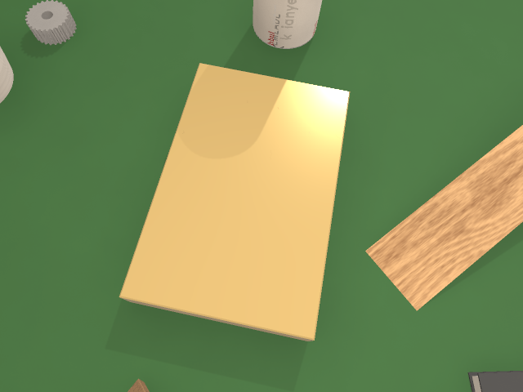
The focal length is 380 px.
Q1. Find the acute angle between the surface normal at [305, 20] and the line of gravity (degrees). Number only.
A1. 90

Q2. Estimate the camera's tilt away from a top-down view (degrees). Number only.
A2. 22

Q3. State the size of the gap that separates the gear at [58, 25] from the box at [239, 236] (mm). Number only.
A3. 117

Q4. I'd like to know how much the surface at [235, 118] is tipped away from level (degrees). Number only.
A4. 0

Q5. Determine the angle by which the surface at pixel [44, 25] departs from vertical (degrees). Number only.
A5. 89

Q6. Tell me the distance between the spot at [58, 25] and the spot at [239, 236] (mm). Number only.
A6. 224

